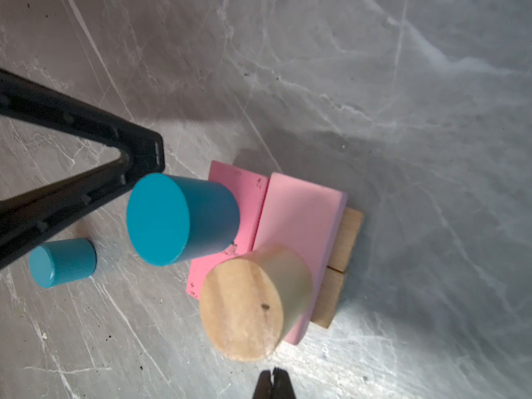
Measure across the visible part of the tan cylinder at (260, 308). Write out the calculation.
True span ≈ 2.6 cm
Edge pixels: (237, 257), (277, 345)
Span in pixels = √((277 - 237)² + (345 - 257)²) = 97 px
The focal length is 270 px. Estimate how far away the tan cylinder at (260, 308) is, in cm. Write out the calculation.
Distance from the camera = focal length · true span / span in pixels = 270 · 2.6 / 97 = 7.2 cm
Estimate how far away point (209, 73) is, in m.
0.149
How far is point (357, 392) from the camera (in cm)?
12.8
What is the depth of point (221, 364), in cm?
16.0
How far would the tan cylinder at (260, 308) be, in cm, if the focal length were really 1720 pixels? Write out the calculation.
Distance from the camera = focal length · true span / span in pixels = 1720 · 2.6 / 97 = 46.1 cm
